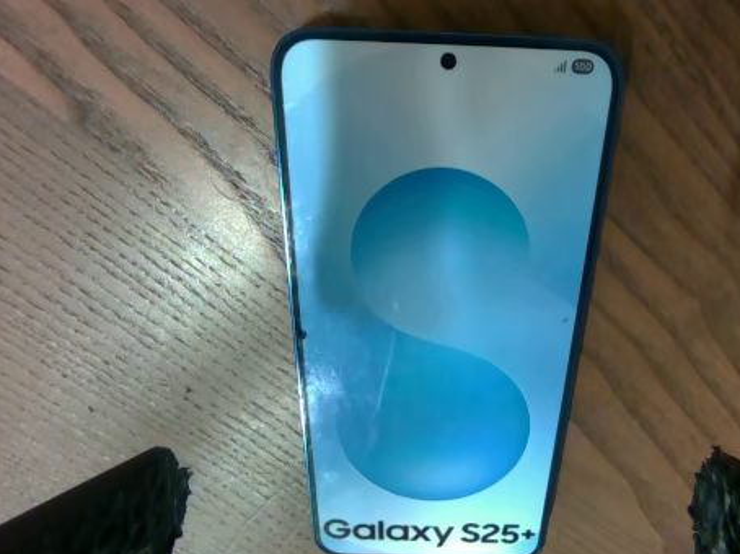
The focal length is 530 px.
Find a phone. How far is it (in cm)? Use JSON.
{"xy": [449, 129], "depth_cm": 11.6}
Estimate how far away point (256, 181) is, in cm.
12.9
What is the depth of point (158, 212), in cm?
13.1
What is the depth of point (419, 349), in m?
0.140
